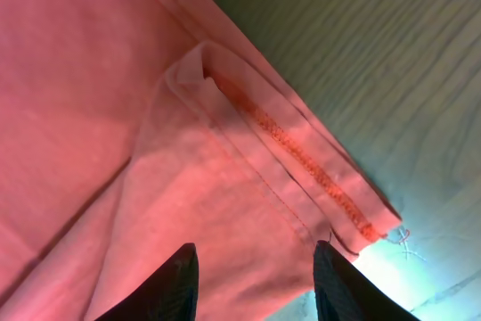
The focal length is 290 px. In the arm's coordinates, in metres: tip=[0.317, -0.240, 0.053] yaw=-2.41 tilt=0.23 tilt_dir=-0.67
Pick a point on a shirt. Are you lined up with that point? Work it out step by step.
Shirt: pixel (239, 152)
Going straight down, the gripper lands at: (259, 198)
Offset right in the picture ~ -0.011 m
Offset up in the picture ~ 0.026 m
Picture right, in the arm's axes = (cos(yaw), sin(yaw)) = (cos(-2.41), sin(-2.41)) = (-0.744, -0.668)
Picture up, in the arm's axes = (-sin(yaw), cos(yaw)) = (0.668, -0.744)
Move = offset right * picture right + offset up * picture up = -0.011 * (-0.744, -0.668) + 0.026 * (0.668, -0.744) = (0.026, -0.012) m
Target = tip + move = (0.317, -0.240) + (0.026, -0.012) = (0.343, -0.252) m
Distance to move = sqrt(0.026**2 + (-0.012)**2) = 0.029 m
Lined up (within 0.02 m)? 0.029 >= 0.02, so no
